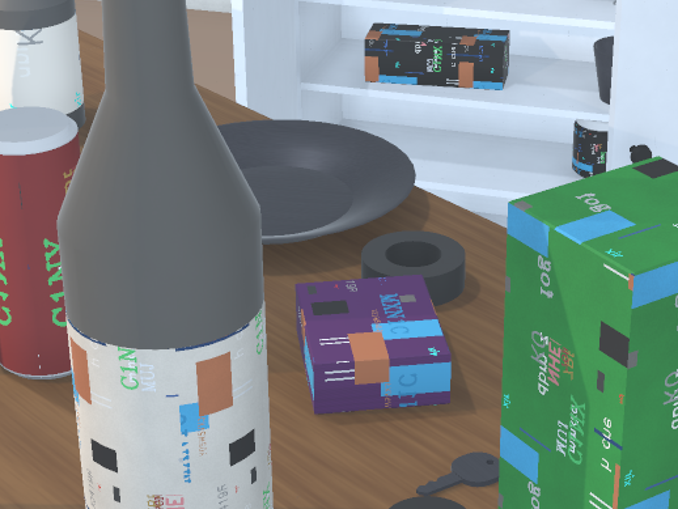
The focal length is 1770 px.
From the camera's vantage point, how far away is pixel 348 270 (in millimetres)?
1019

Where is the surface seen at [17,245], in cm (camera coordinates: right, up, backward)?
(-15.9, 0.5, -87.6)

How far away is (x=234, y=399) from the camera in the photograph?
66.7 cm

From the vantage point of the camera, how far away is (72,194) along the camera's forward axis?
645 mm

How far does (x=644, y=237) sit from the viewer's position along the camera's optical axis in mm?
609

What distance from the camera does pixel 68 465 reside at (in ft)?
2.77

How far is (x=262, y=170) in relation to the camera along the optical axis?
113.4 centimetres

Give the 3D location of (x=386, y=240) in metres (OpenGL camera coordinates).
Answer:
(0.027, 0.008, -1.010)

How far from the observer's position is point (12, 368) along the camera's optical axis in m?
0.91

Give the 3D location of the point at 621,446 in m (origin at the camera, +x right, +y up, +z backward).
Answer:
(0.098, -0.067, -0.617)

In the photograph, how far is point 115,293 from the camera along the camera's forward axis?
0.64 m

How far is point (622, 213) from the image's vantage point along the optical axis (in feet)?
2.05
